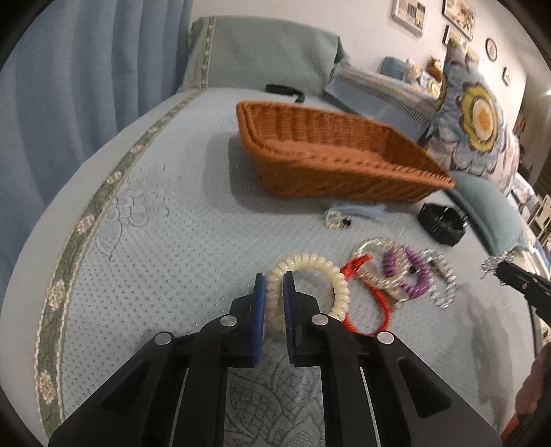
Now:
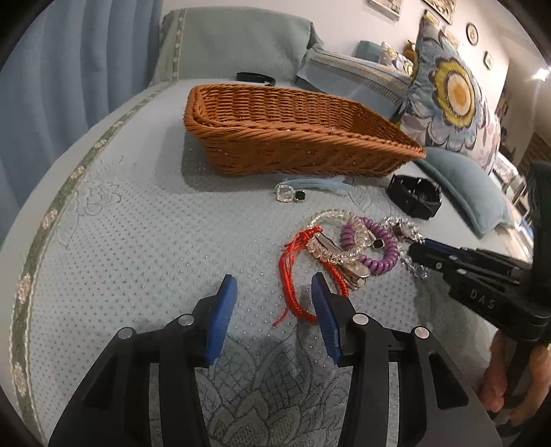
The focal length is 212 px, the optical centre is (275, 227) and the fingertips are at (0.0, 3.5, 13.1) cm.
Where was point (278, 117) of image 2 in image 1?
[318, 138]
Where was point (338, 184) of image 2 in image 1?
[379, 212]
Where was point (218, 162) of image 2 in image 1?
[272, 185]
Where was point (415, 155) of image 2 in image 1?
[445, 186]
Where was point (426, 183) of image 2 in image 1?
[453, 212]
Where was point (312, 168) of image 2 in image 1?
[354, 194]
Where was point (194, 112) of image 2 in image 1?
[250, 134]
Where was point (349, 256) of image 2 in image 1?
[392, 282]
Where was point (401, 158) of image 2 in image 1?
[433, 188]
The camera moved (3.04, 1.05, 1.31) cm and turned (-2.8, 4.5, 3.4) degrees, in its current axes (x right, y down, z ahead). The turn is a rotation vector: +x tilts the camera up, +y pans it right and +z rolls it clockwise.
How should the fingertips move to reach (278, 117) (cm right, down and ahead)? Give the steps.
Same point in image 1: (318, 138)
Lens distortion: too large to triangulate
Depth by eye ≈ 30.1 cm
Right of the camera ≈ 0.5 cm
Down from the camera ≈ -17.2 cm
Offset = (right, down, depth) - fingertips = (0.5, -17.2, 30.1) - (0.0, 3.5, 13.1) = (0.5, -20.7, 17.0) cm
If I closed now, would that point be between the fingertips? no
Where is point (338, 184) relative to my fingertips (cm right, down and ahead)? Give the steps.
Same point in image 1: (379, 212)
Lens distortion: too large to triangulate
Depth by eye ≈ 20.6 cm
Right of the camera ≈ 6.4 cm
Down from the camera ≈ -4.4 cm
Offset = (right, down, depth) - fingertips = (6.4, -4.4, 20.6) - (0.0, 3.5, 13.1) = (6.4, -7.9, 7.5) cm
If I closed now, would that point be between the fingertips? no
